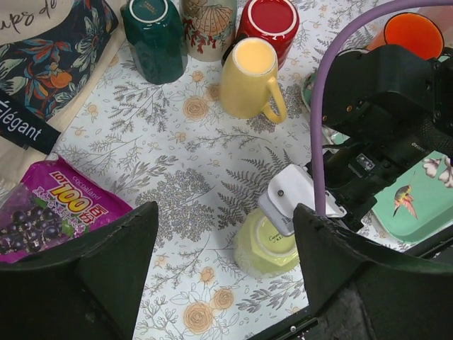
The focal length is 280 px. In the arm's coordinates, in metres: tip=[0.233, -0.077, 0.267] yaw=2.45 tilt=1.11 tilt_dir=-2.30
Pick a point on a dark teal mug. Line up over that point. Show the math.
Dark teal mug: at (153, 25)
Spot straight below the gripper: (211, 228)
Error right in the picture ≈ -0.079 m
Error up in the picture ≈ 0.235 m
Picture right, in the arm's axes = (cos(yaw), sin(yaw)) = (cos(2.45), sin(2.45)) = (-0.770, 0.638)
Picture up, in the arm's axes = (-sin(yaw), cos(yaw)) = (-0.638, -0.770)
Move = error right * picture right + error up * picture up = -0.079 * (-0.770, 0.638) + 0.235 * (-0.638, -0.770) = (-0.089, -0.231) m
New position = tip + move = (0.233, -0.077) + (-0.089, -0.231) = (0.144, -0.308) m
Distance to move = sqrt((-0.089)^2 + (-0.231)^2) = 0.248 m
Lined up before moving (within 0.02 m)? 0.248 >= 0.02, so no
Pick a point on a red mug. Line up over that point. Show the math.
Red mug: at (271, 20)
Spot straight below the gripper: (211, 228)
Error right in the picture ≈ 0.074 m
Error up in the picture ≈ 0.279 m
Picture right, in the arm's axes = (cos(yaw), sin(yaw)) = (cos(2.45), sin(2.45)) = (-0.770, 0.638)
Picture up, in the arm's axes = (-sin(yaw), cos(yaw)) = (-0.638, -0.770)
Move = error right * picture right + error up * picture up = 0.074 * (-0.770, 0.638) + 0.279 * (-0.638, -0.770) = (-0.235, -0.168) m
New position = tip + move = (0.233, -0.077) + (-0.235, -0.168) = (-0.002, -0.245) m
Distance to move = sqrt((-0.235)^2 + (-0.168)^2) = 0.289 m
Lined up before moving (within 0.02 m)? 0.289 >= 0.02, so no
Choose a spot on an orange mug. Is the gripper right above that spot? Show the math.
Orange mug: at (411, 31)
Spot straight below the gripper: (211, 228)
Error right in the picture ≈ 0.291 m
Error up in the picture ≈ 0.289 m
Picture right, in the arm's axes = (cos(yaw), sin(yaw)) = (cos(2.45), sin(2.45)) = (-0.770, 0.638)
Picture up, in the arm's axes = (-sin(yaw), cos(yaw)) = (-0.638, -0.770)
Move = error right * picture right + error up * picture up = 0.291 * (-0.770, 0.638) + 0.289 * (-0.638, -0.770) = (-0.408, -0.037) m
New position = tip + move = (0.233, -0.077) + (-0.408, -0.037) = (-0.175, -0.114) m
Distance to move = sqrt((-0.408)^2 + (-0.037)^2) = 0.410 m
Lined up (within 0.02 m)? 0.410 >= 0.02, so no
